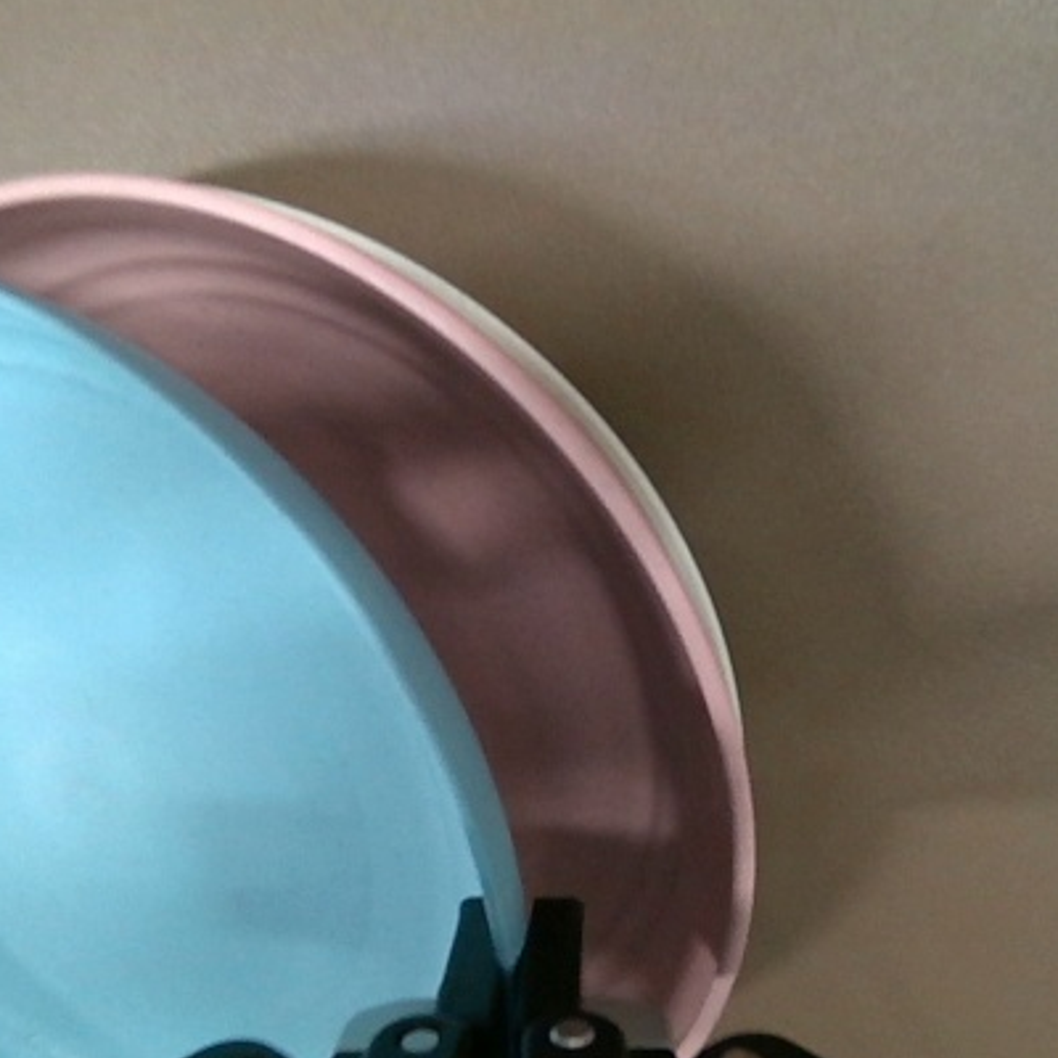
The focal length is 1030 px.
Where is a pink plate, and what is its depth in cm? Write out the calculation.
Location: (511, 519)
Endpoints: (94, 176), (752, 875)
Span in pixels = sqrt((752 - 94)^2 + (875 - 176)^2) = 960 px
Actual span: about 14.8 cm
Depth = focal length * actual span / span in pixels = 1030 * 14.8 / 960 = 15.9 cm
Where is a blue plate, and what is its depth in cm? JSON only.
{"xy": [117, 789], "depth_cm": 17.6}
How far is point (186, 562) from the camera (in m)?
0.15
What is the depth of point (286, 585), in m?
0.15
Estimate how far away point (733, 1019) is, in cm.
22.2
